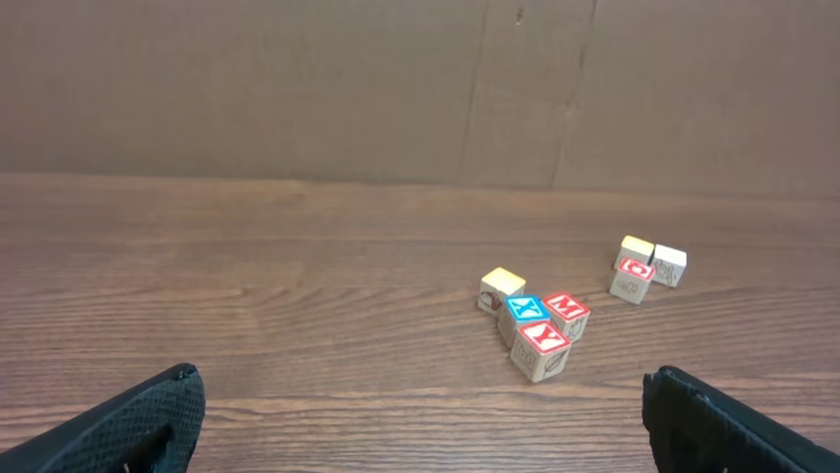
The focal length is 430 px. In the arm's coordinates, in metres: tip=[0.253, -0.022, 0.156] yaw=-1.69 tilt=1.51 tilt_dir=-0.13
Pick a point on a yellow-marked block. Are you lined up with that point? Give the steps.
Yellow-marked block: at (503, 284)
Spot straight below the gripper: below the picture
Gap right in the picture ≈ 0.086 m
Gap up in the picture ≈ 0.237 m
Picture right, in the arm's axes = (cos(yaw), sin(yaw)) = (cos(-1.69), sin(-1.69)) = (-0.119, -0.993)
Picture up, in the arm's axes = (-sin(yaw), cos(yaw)) = (0.993, -0.119)
Move = gap right × picture right + gap up × picture up = 0.086 × (-0.119, -0.993) + 0.237 × (0.993, -0.119) = (0.225, -0.114) m
Target = tip + move = (0.253, -0.022) + (0.225, -0.114) = (0.478, -0.136) m
Distance to move = √(0.225² + (-0.114)²) = 0.252 m
Lined up (within 0.02 m)? 0.252 ≥ 0.02, so no
